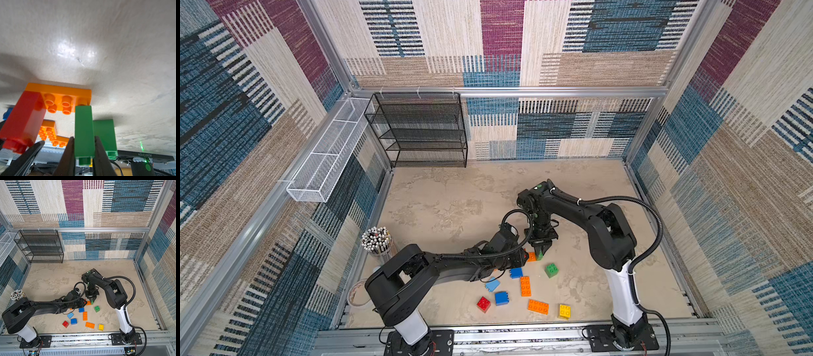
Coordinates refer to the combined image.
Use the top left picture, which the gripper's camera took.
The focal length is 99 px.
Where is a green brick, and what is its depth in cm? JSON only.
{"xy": [84, 129], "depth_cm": 8.0}
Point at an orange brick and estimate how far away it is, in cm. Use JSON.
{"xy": [60, 91], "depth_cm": 9.7}
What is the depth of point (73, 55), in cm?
7.4
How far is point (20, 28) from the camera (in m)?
0.061
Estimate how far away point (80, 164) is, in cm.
7.7
